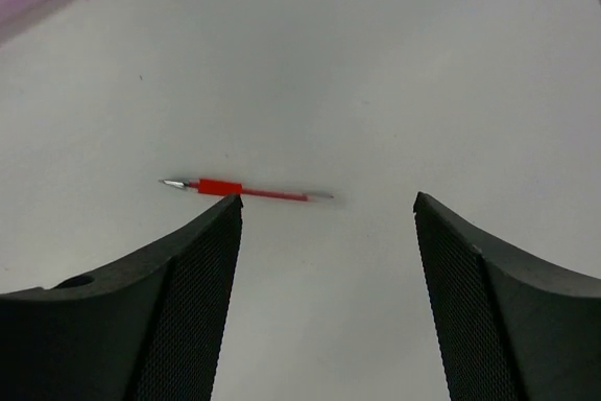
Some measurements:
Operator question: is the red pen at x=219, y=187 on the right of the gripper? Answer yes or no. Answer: no
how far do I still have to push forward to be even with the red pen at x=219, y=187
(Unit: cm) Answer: 8.6
